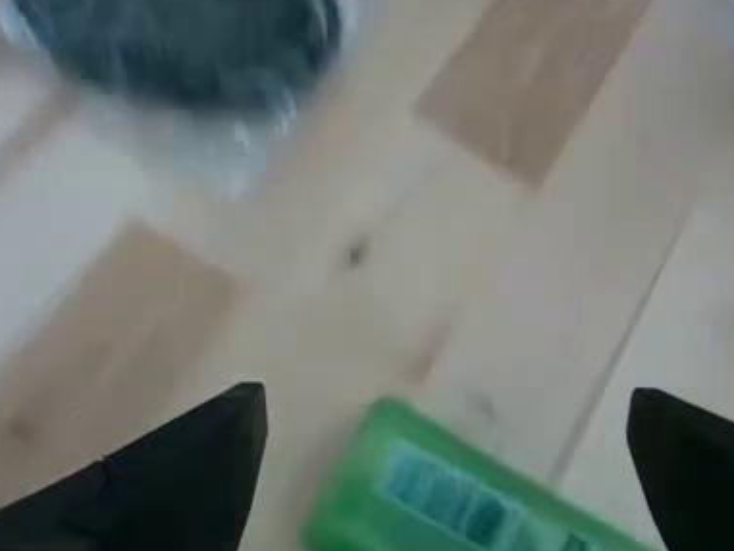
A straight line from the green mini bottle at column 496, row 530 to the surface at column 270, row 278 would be 87mm long.
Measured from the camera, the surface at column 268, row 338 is 165mm away.
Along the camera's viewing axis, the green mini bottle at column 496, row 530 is 127mm out.
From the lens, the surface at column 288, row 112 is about 191mm away.
